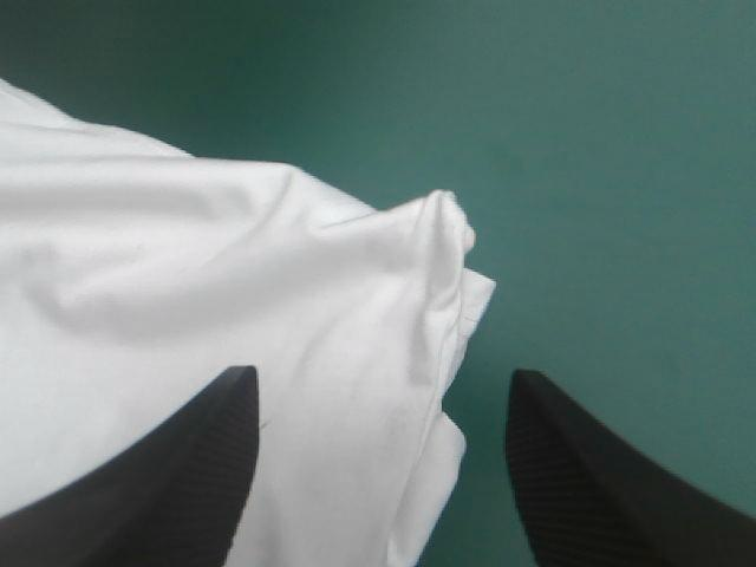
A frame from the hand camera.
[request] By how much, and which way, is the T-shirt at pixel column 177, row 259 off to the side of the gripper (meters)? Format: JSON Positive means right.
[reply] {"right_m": -0.077}
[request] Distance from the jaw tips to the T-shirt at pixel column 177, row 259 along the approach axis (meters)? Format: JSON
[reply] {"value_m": 0.103}
